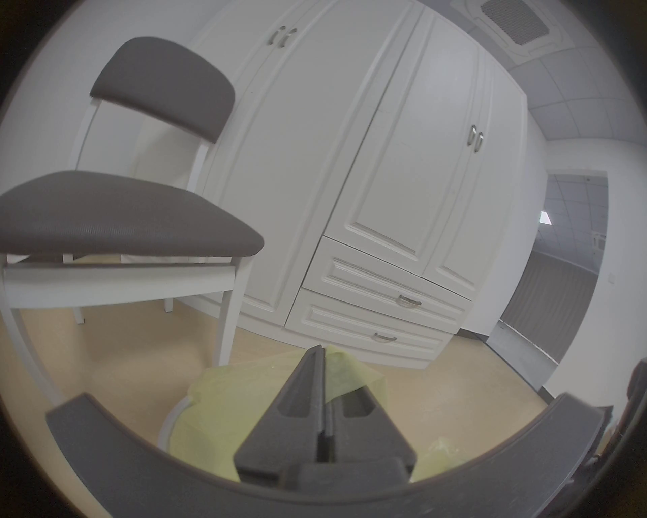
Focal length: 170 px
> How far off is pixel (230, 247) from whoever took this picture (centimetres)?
19.4 centimetres.
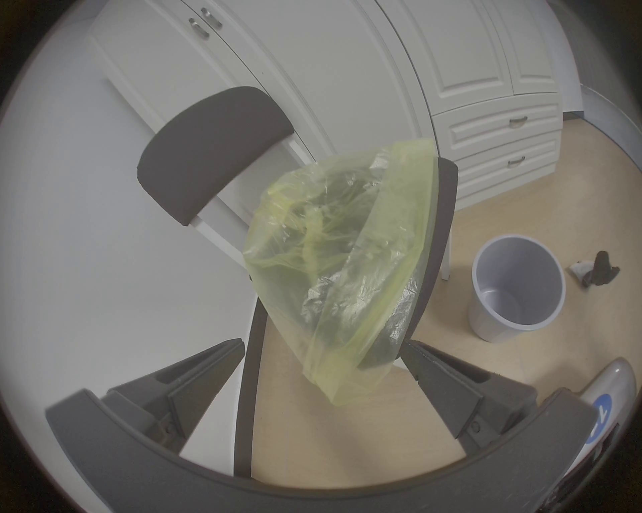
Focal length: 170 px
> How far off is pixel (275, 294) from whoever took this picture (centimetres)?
20.4 centimetres.
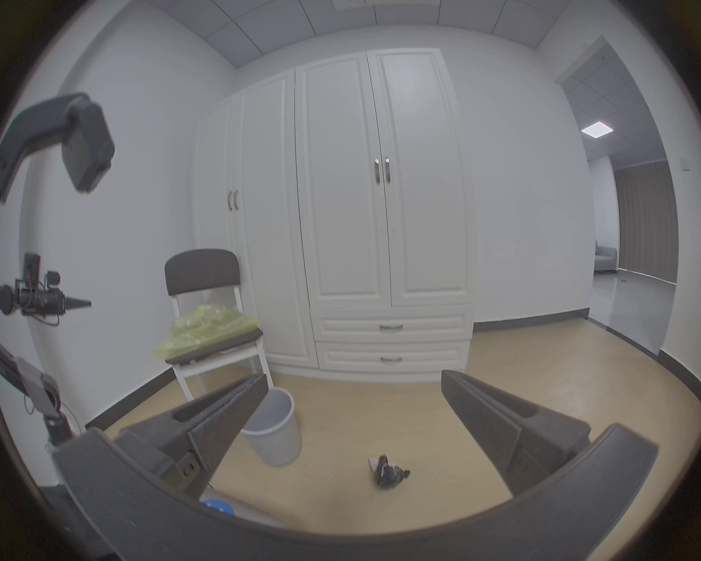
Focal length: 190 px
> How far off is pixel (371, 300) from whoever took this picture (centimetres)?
86.5 centimetres.
